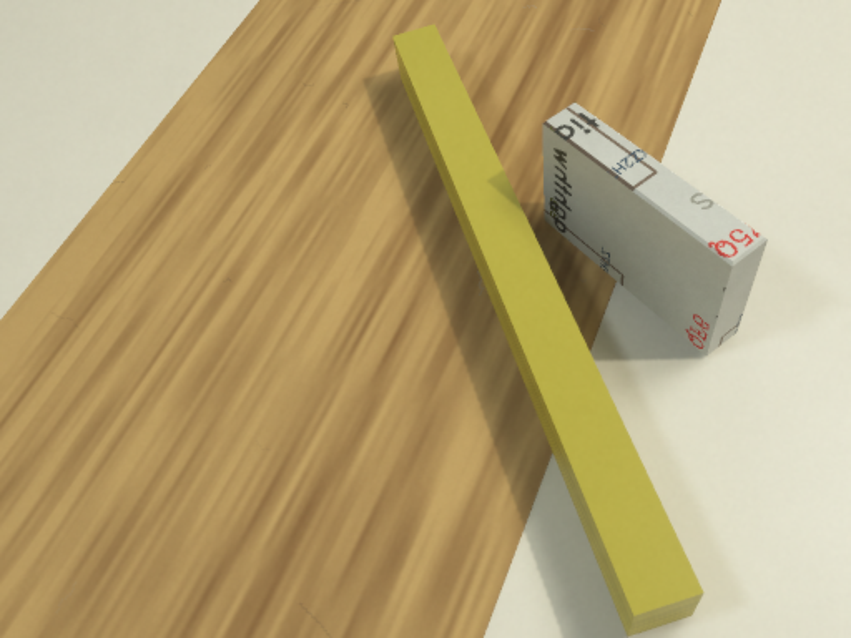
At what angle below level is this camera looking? roughly 55°
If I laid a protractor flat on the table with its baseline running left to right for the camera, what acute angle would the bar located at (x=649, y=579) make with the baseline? roughly 74°
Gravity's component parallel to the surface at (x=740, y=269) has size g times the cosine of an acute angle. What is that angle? roughly 1°
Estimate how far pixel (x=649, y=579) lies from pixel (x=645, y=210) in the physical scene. roughly 9.8 centimeters
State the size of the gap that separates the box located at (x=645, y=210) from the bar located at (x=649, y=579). roughly 1.1 centimeters
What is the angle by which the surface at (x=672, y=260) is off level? roughly 90°
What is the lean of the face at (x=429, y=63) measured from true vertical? roughly 90°
